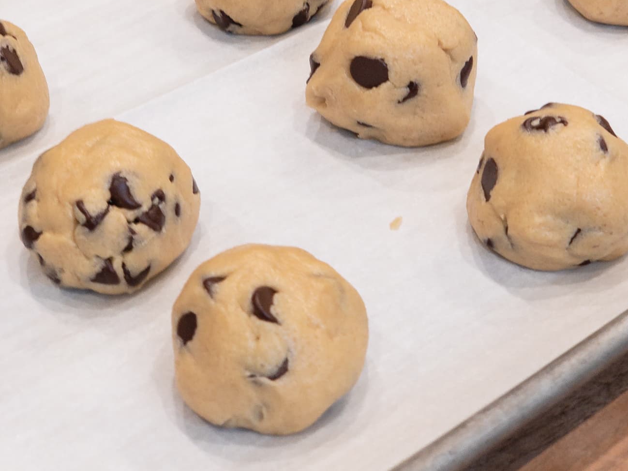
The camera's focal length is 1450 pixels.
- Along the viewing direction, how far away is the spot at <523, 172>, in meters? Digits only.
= 0.379
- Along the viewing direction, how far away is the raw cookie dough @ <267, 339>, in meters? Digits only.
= 0.336
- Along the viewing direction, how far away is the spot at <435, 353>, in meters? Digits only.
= 0.358
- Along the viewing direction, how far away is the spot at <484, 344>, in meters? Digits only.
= 0.359
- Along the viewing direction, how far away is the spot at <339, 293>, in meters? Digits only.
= 0.349
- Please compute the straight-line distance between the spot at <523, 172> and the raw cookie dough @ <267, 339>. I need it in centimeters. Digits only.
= 8.6
